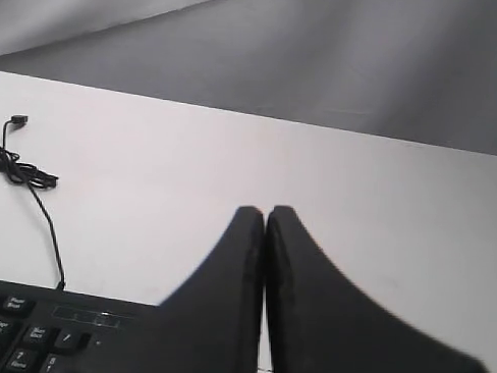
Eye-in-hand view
The arm brings its fingertips to the keyboard at <3, 334> by translating the gripper 15.2 centimeters to the left, 15.0 centimeters down and 14.3 centimeters forward.
